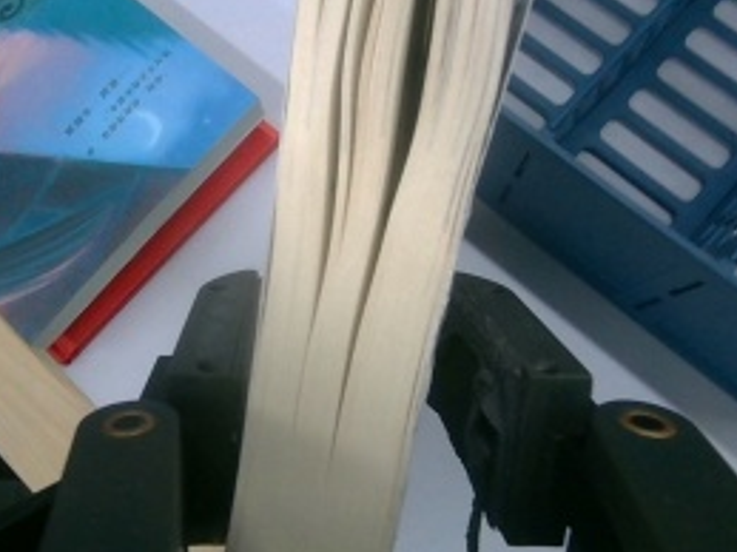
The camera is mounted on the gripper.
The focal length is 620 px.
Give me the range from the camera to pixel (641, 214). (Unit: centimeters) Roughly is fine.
Roughly 25 cm.
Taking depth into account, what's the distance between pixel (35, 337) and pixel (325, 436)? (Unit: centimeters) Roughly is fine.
Roughly 26 cm.
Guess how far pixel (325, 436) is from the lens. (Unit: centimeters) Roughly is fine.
Roughly 7 cm.
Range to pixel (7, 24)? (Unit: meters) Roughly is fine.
Roughly 0.32 m.
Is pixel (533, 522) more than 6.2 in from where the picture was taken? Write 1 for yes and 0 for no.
0
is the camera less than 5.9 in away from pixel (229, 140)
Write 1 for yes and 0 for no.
0
